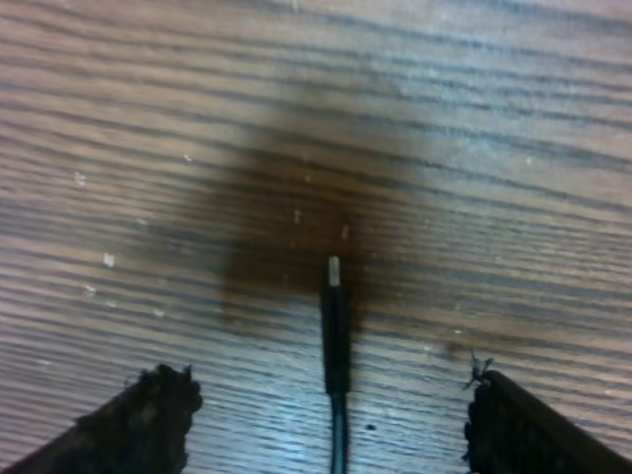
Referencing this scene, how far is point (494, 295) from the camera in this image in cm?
11.2

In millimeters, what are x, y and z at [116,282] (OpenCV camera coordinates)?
(-56, 13, 123)

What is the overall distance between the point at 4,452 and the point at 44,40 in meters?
0.123

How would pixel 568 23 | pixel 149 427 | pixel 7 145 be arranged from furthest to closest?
1. pixel 7 145
2. pixel 568 23
3. pixel 149 427

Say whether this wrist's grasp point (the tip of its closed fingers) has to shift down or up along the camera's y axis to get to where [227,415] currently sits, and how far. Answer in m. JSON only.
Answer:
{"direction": "down", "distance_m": 0.018}

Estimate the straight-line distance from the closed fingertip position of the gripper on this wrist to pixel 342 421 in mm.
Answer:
32

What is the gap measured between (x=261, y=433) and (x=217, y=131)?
0.087m

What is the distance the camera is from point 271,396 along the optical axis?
0.404 feet

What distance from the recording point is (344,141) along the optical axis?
11.0 cm

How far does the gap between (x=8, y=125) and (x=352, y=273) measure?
10.2 centimetres

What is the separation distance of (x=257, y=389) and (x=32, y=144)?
0.092 meters

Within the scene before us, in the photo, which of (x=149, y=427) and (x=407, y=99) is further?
(x=407, y=99)

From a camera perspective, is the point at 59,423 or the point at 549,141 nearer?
the point at 549,141

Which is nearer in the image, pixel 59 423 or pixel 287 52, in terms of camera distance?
pixel 287 52

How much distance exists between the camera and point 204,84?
0.112m

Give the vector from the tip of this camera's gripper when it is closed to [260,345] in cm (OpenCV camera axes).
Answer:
(-2.0, -0.4, 2.6)

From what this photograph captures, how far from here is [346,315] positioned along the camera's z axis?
4.48 inches

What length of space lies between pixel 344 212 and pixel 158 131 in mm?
54

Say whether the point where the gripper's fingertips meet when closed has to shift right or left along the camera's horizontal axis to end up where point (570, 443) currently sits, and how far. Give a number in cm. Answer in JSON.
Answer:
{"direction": "right", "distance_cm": 3.3}

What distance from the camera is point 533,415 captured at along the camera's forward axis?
6.9cm

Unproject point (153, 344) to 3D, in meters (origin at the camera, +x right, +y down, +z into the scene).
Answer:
(-0.046, 0.031, 0.125)

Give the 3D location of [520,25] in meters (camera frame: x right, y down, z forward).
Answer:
(0.050, -0.052, 0.101)

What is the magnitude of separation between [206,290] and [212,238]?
0.048 feet

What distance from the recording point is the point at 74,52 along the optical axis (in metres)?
0.114

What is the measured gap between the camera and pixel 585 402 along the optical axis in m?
0.114

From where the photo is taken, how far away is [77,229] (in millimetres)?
122

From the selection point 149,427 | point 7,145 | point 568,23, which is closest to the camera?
point 149,427
